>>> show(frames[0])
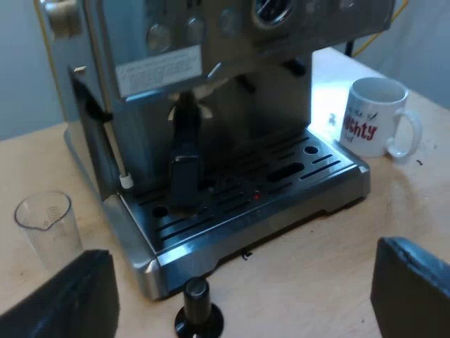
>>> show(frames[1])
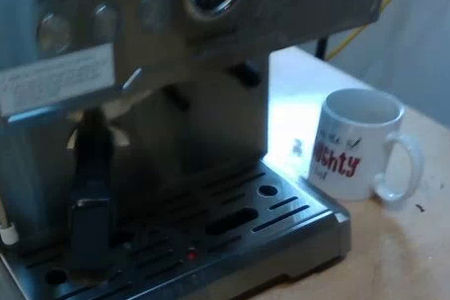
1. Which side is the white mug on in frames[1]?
right
